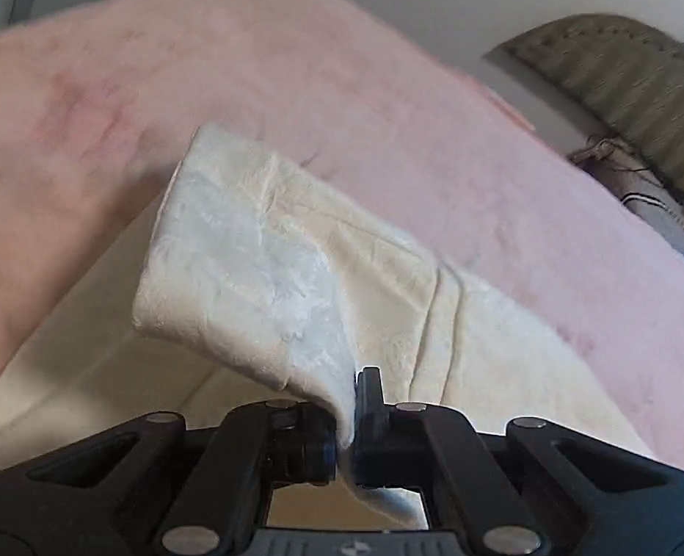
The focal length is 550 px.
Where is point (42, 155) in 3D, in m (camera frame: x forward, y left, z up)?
(0.226, 0.141, 0.056)

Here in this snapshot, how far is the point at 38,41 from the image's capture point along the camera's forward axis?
0.273 m

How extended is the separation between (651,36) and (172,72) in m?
1.364

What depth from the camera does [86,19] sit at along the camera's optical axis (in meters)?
0.313

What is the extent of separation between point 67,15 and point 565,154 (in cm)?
141.2

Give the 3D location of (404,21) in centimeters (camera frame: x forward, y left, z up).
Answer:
(138.3, -16.7, 70.0)

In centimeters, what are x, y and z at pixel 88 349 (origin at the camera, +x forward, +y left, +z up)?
(18.0, 9.0, -2.6)

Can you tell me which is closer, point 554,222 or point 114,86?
point 114,86

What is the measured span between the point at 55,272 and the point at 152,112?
13.3cm

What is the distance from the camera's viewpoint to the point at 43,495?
0.217ft

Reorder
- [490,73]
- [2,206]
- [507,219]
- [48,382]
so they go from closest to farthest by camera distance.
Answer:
[48,382] → [2,206] → [507,219] → [490,73]

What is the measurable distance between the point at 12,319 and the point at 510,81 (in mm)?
1457

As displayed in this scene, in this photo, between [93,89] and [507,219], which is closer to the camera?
[93,89]

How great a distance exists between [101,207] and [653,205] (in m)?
1.212

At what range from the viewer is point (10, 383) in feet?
0.504

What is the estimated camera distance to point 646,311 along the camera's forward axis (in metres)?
0.532

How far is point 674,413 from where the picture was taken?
427 mm

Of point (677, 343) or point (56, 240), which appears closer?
point (56, 240)

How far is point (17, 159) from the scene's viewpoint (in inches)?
8.48

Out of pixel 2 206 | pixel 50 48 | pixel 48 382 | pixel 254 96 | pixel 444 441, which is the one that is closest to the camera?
pixel 444 441

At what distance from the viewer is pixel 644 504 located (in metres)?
0.064

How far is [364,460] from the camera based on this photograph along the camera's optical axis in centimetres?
10.5

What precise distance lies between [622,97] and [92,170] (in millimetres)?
1433
